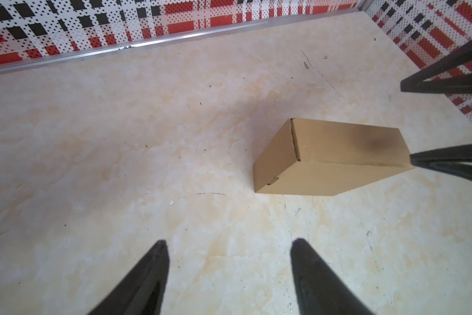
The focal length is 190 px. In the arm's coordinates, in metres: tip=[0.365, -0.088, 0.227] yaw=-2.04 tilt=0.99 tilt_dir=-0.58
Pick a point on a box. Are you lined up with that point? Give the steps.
Box: at (321, 157)
Spot straight below the gripper: (203, 257)
Error right in the picture: about 0.111 m
Error up in the picture: about 0.084 m
Picture right, in the arm's axes = (cos(yaw), sin(yaw)) = (cos(-2.04), sin(-2.04)) = (-0.452, -0.892)
Picture up, in the arm's axes = (-sin(yaw), cos(yaw)) = (0.892, -0.452)
Move = error right * picture right + error up * picture up = 0.111 * (-0.452, -0.892) + 0.084 * (0.892, -0.452) = (0.025, -0.137) m
New position = tip + move = (0.365, -0.088) + (0.025, -0.137) = (0.390, -0.225) m
Distance to move = sqrt(0.025^2 + (-0.137)^2) = 0.139 m
Lined up (within 0.02 m)? 0.139 >= 0.02, so no
